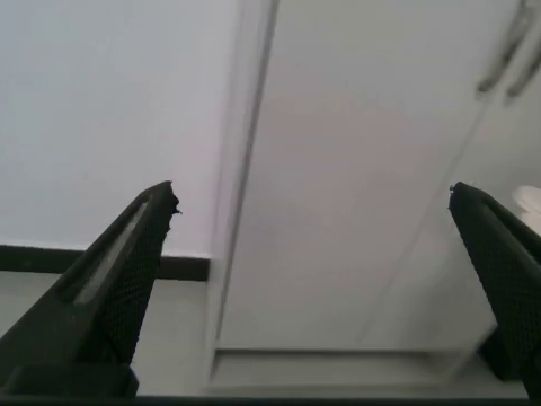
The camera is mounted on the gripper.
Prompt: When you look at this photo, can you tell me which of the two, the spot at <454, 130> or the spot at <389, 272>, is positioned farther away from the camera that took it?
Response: the spot at <389, 272>

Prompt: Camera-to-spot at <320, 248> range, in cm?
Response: roughly 43.6 cm

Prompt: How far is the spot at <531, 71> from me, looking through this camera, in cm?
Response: roughly 34.1 cm

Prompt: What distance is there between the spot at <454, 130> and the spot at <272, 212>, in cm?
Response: roughly 20.6 cm

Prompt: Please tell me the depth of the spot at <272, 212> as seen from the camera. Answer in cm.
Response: roughly 39.2 cm

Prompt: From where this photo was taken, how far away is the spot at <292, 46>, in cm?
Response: roughly 29.4 cm

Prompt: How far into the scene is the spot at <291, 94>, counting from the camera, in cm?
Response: roughly 31.7 cm

